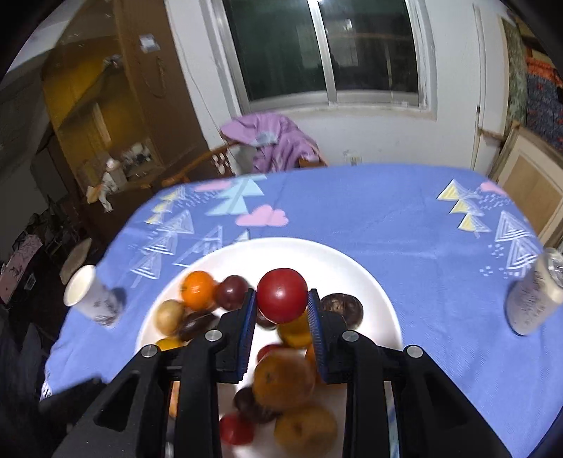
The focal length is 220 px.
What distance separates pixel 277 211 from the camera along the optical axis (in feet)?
1.152

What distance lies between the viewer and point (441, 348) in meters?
0.150

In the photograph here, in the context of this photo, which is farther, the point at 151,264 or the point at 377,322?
the point at 151,264

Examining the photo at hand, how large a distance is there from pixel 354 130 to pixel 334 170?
2.722 ft

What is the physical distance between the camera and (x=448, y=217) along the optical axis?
0.860 feet

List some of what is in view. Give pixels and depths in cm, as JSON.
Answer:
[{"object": "red tomato", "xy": [282, 295], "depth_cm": 11.7}]

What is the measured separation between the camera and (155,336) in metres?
0.195

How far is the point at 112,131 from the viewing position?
1.131 metres

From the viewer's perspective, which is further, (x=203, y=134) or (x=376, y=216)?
(x=203, y=134)

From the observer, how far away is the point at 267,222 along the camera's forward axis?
33.8 centimetres

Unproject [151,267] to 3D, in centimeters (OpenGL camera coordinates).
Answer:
(-22.6, -4.6, -32.2)

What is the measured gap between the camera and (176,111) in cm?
94.2

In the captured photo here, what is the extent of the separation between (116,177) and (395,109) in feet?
5.233

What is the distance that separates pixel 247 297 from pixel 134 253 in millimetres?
373

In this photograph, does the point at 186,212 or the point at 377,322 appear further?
the point at 186,212

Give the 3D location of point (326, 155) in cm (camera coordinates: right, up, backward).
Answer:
(24.9, 49.1, -117.0)

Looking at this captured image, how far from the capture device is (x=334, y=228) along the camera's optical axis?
0.299 meters

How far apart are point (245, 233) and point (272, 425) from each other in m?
0.265
